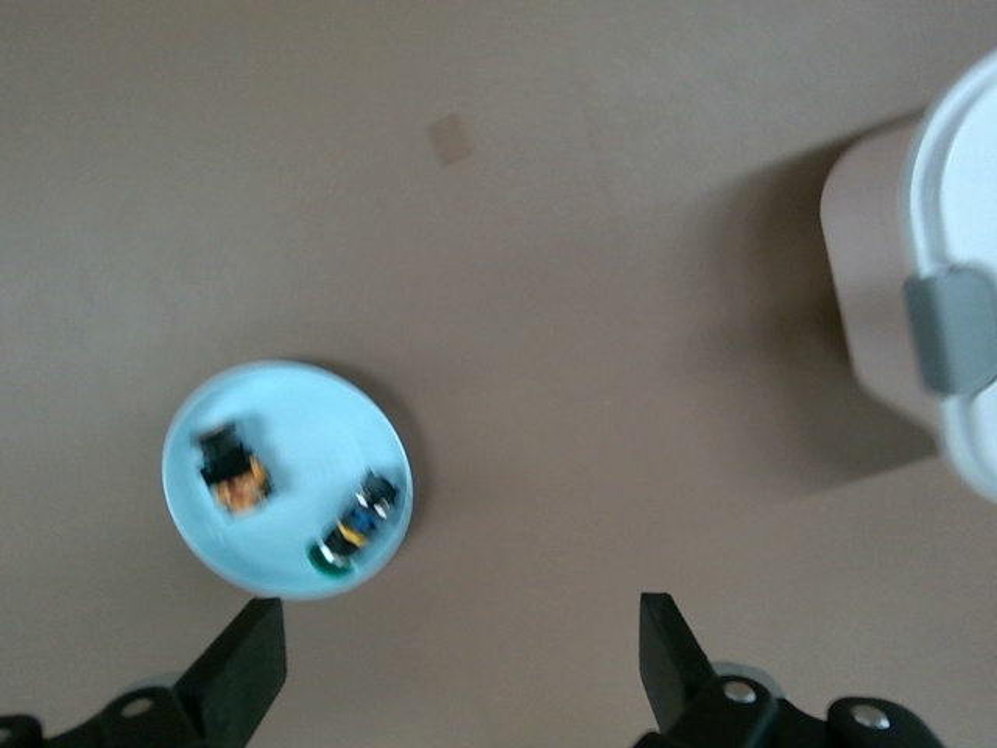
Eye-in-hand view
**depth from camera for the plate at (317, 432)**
Its depth is about 0.454 m.

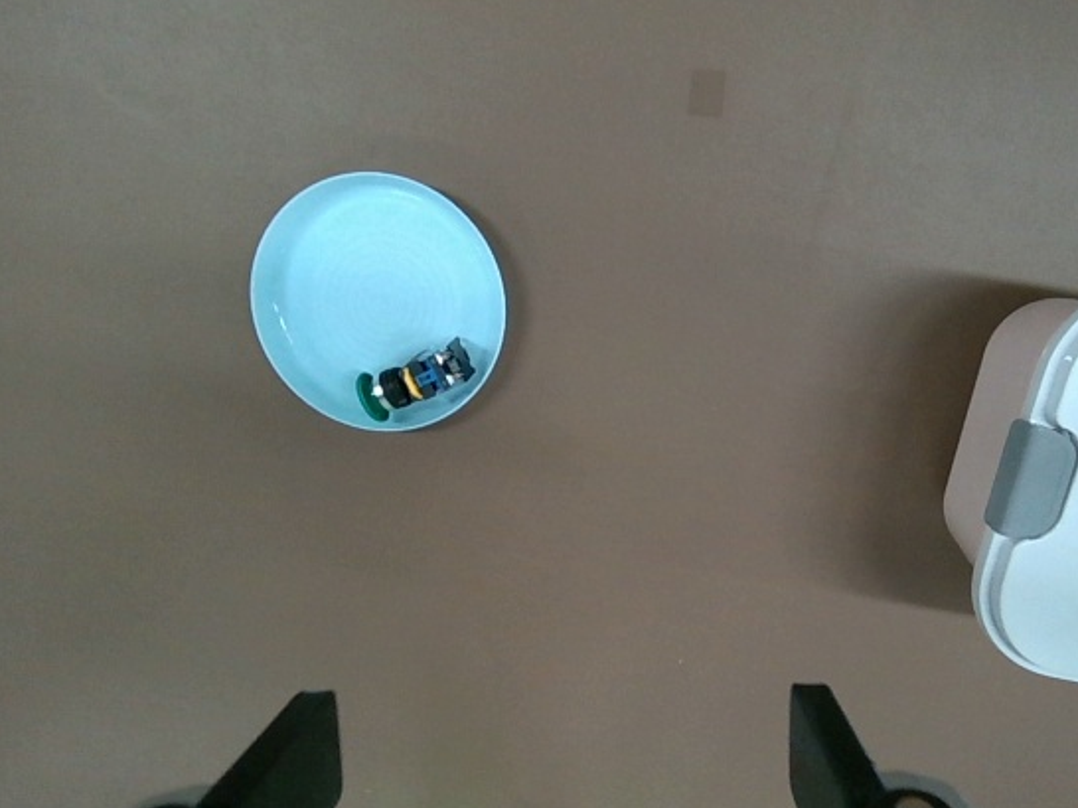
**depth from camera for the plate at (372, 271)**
Its depth is about 0.552 m.

